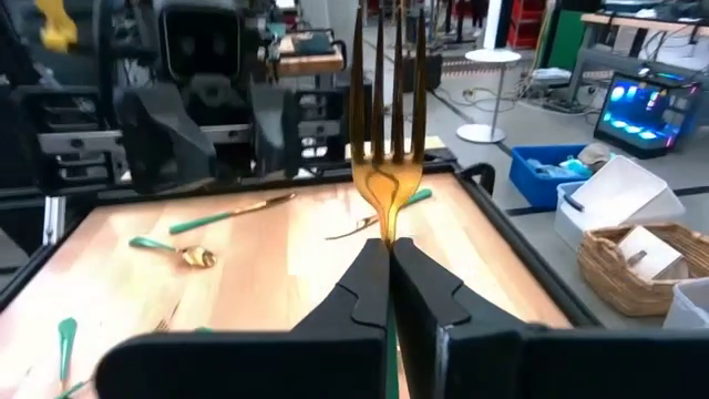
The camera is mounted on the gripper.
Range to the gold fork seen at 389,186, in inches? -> 4.4 in.
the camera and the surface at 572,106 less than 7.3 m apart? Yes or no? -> Yes.
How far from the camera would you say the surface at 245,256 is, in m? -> 0.552 m.
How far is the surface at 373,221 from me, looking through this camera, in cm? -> 62.0 cm.
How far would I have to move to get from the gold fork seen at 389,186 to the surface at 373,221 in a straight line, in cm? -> 51.0 cm.
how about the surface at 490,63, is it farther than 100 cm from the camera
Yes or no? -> Yes.
